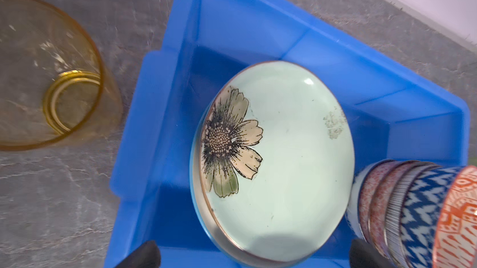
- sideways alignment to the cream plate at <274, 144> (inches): right 1.2
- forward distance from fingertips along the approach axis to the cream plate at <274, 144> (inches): 5.2
